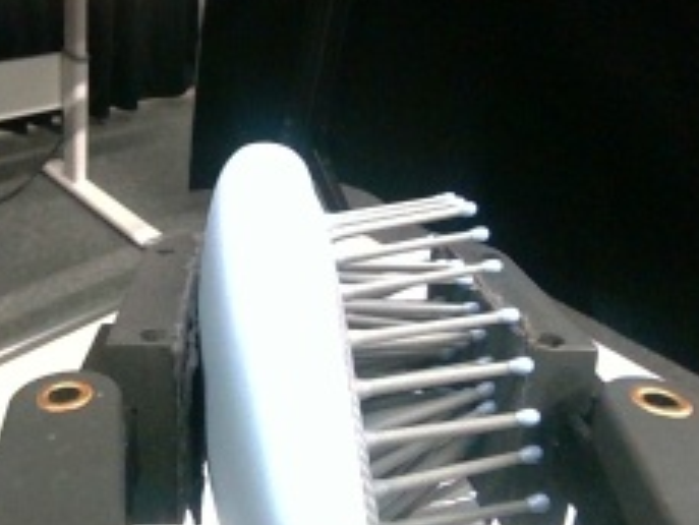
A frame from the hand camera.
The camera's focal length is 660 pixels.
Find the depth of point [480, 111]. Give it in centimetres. That's 137.4cm.
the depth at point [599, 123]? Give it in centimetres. I'd estimate 124.9cm.
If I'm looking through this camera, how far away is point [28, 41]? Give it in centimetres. The depth is 158.0cm.
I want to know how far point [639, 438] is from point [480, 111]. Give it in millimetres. I'd say 1361mm.
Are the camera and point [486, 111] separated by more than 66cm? yes
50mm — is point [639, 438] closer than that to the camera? no
